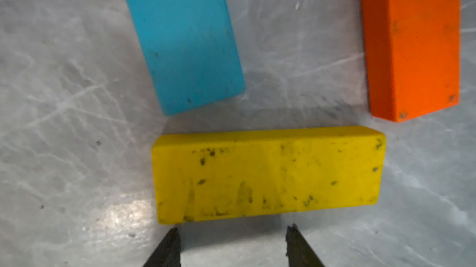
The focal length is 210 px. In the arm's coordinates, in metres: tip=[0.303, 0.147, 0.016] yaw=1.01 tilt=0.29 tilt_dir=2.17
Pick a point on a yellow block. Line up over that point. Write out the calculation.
Yellow block: pixel (252, 173)
Going straight down, the gripper lands at: (234, 231)
Offset right in the image ≈ 0.005 m
Offset up in the image ≈ 0.035 m
Image right, in the arm's axes = (cos(yaw), sin(yaw)) = (cos(1.01), sin(1.01)) = (0.532, 0.847)
Image up, in the arm's axes = (-sin(yaw), cos(yaw)) = (-0.847, 0.532)
Move = offset right * image right + offset up * image up = 0.005 * (0.532, 0.847) + 0.035 * (-0.847, 0.532) = (-0.027, 0.023) m
New position = tip + move = (0.303, 0.147) + (-0.027, 0.023) = (0.276, 0.170) m
Length of the move = sqrt((-0.027)^2 + 0.023^2) = 0.035 m
Lined up before the move (within 0.02 m)? 0.035 >= 0.02, so no
